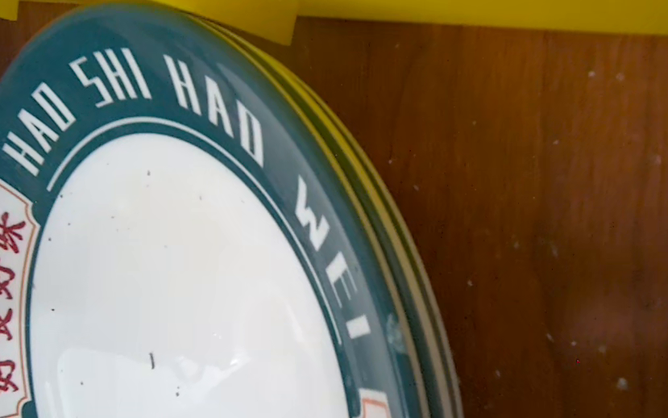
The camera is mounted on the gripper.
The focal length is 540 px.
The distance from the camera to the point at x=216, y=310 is 5.7 inches.
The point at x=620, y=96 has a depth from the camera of 4.4 inches.
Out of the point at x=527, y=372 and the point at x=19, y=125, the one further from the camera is the point at x=19, y=125.
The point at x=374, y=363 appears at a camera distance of 3.6 inches.
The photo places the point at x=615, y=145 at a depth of 4.4 inches.
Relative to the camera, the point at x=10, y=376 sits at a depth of 8.0 inches.
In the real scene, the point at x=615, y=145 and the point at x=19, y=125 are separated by 6.7 inches, point to point.
